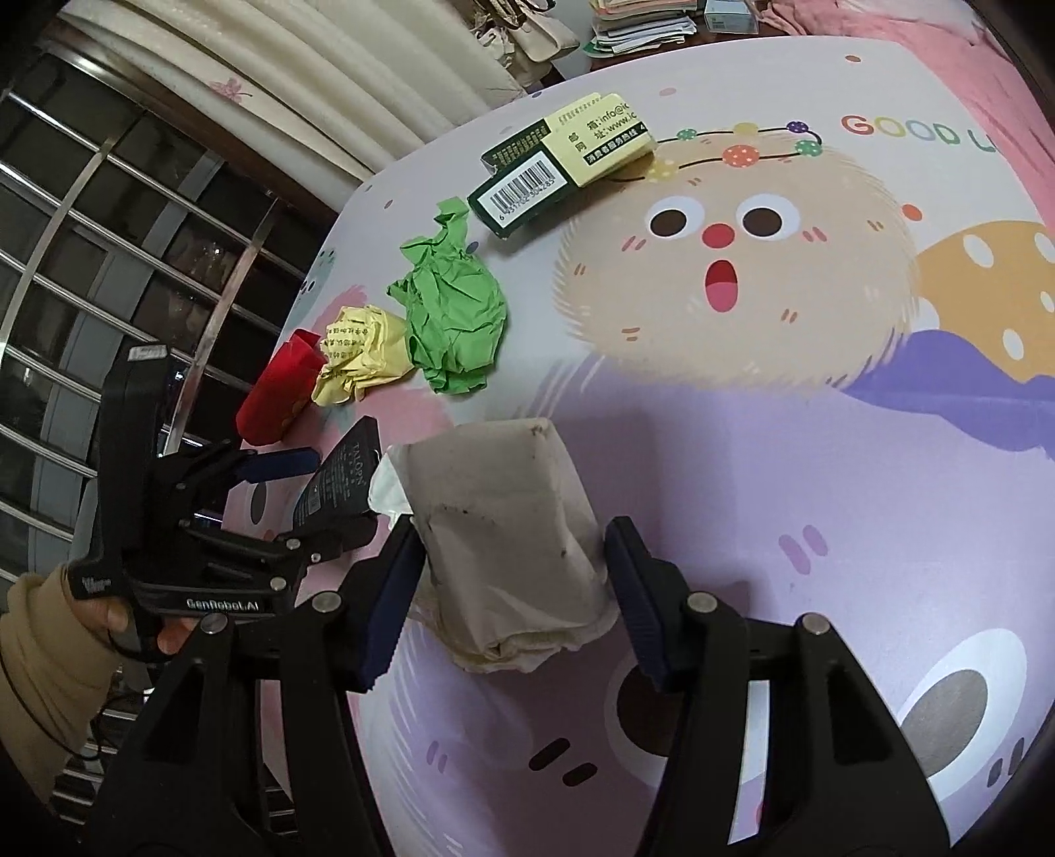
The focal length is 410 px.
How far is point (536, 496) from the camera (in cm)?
9.1
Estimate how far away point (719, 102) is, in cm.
17.8
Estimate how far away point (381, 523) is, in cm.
19.6
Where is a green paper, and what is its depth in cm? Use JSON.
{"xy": [452, 298], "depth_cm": 18.3}
